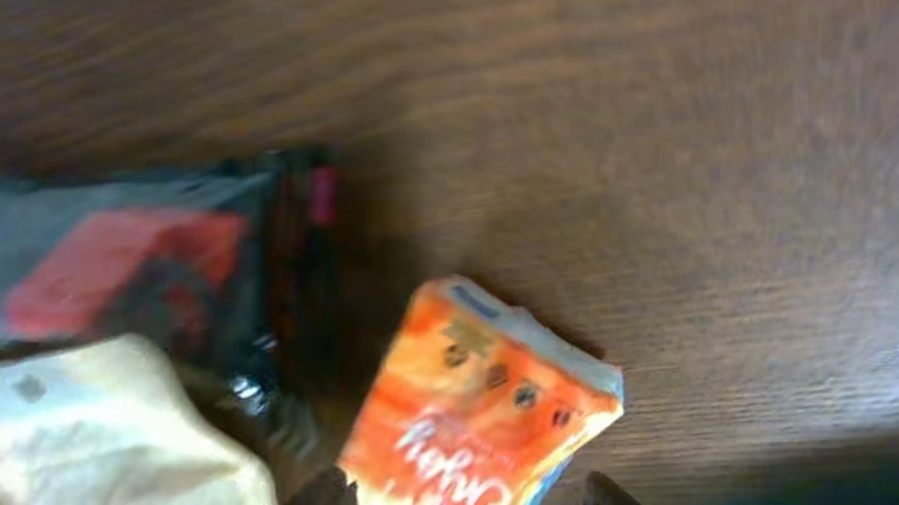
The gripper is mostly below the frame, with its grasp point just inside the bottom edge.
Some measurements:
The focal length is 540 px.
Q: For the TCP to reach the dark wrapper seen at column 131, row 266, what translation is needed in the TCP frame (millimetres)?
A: Shift 88 mm to the left, 19 mm up and 62 mm forward.
